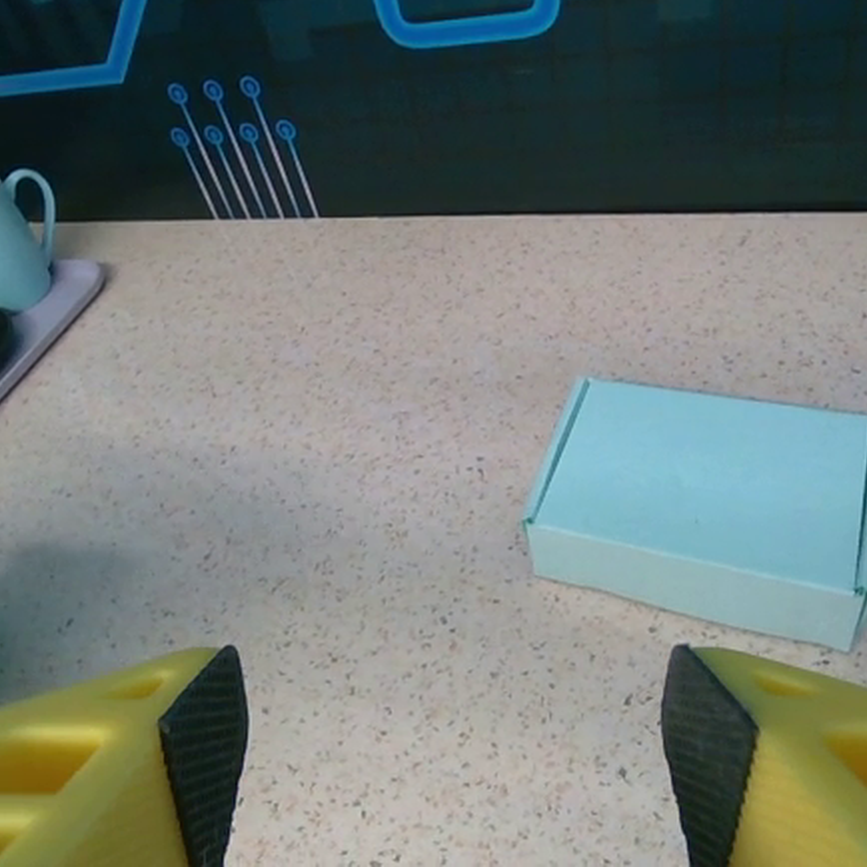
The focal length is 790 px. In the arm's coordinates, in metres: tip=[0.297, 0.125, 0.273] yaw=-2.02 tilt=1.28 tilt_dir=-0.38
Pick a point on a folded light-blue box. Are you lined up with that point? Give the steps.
Folded light-blue box: pixel (710, 508)
Where the gripper would land if lowered straight down: below the image
Gap right in the image ≈ 0.076 m
Gap up in the image ≈ 0.183 m
Image right, in the arm's axes = (cos(yaw), sin(yaw)) = (cos(-2.02), sin(-2.02)) = (-0.434, -0.901)
Image up, in the arm's axes = (-sin(yaw), cos(yaw)) = (0.901, -0.434)
Move = gap right * image right + gap up * image up = 0.076 * (-0.434, -0.901) + 0.183 * (0.901, -0.434) = (0.132, -0.148) m
New position = tip + move = (0.297, 0.125) + (0.132, -0.148) = (0.429, -0.023) m
Length of the move = sqrt(0.132^2 + (-0.148)^2) = 0.198 m
Lined up (within 0.02 m)? 0.198 >= 0.02, so no
